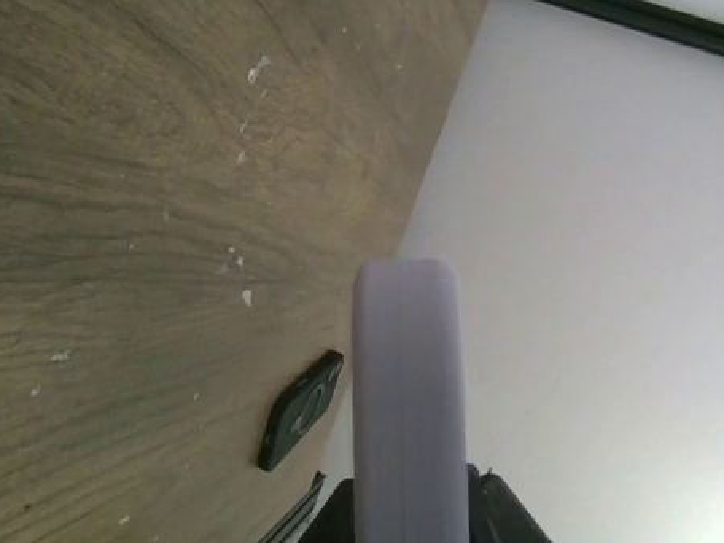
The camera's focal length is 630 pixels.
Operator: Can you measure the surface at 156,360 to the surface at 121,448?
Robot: 49 mm
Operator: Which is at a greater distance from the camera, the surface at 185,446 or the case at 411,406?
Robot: the surface at 185,446
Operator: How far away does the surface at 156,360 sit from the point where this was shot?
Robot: 333 mm
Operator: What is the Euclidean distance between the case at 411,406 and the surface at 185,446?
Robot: 367 mm
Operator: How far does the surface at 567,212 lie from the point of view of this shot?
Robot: 807 mm
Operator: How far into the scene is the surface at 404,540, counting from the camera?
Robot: 69 mm
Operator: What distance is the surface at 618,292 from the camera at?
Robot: 789 mm
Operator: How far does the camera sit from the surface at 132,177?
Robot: 262 mm
